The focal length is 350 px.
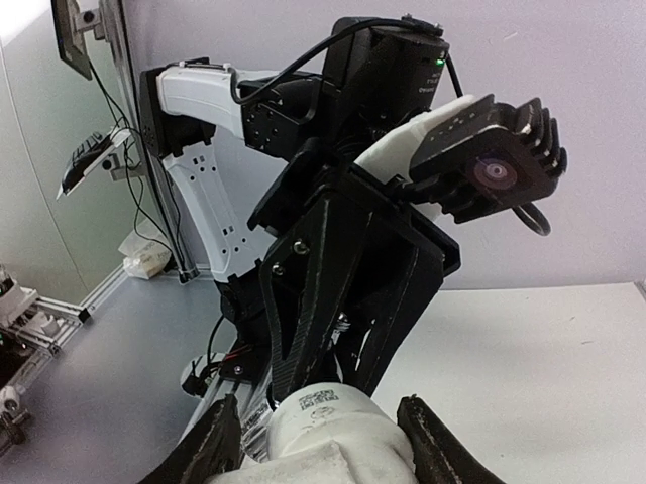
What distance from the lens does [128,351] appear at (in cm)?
59.6

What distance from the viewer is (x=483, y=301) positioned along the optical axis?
0.59 meters

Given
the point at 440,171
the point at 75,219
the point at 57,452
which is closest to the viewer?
the point at 440,171

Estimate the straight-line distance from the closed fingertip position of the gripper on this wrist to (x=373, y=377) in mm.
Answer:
36

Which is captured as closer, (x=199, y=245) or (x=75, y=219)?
(x=199, y=245)

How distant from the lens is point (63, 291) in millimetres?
1570

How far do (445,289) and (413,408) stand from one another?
0.62 m

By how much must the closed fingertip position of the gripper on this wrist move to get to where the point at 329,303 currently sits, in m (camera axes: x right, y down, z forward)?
(0.003, -0.029, 0.031)

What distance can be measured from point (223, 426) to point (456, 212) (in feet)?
0.37

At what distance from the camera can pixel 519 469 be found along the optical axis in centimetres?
31.0

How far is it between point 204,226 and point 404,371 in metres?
0.36

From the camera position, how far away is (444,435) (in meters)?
0.07

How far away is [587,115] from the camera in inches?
16.95

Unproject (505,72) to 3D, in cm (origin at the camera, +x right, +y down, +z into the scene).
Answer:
(29.5, -26.6, 44.2)

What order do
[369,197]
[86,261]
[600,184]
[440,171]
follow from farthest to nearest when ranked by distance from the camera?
1. [86,261]
2. [600,184]
3. [369,197]
4. [440,171]

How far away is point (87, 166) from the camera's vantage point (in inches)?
21.44

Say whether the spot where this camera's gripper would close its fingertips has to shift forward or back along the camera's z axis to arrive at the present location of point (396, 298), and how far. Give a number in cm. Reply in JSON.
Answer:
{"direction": "forward", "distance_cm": 4.4}

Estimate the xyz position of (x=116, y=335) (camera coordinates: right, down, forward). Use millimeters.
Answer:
(-424, 197, 642)

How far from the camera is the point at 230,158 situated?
652 millimetres

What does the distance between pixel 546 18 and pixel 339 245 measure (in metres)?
0.55

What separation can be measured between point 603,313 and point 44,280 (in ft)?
7.31

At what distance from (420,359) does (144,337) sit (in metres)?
0.52

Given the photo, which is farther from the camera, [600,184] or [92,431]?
[600,184]

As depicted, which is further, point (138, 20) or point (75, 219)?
point (75, 219)

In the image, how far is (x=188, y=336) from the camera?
0.62 m

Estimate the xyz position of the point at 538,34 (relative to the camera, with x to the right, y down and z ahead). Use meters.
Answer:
(0.344, -0.322, 0.395)

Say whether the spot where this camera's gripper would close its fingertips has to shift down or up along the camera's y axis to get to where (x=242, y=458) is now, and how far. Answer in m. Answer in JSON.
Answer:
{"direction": "down", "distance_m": 0.232}
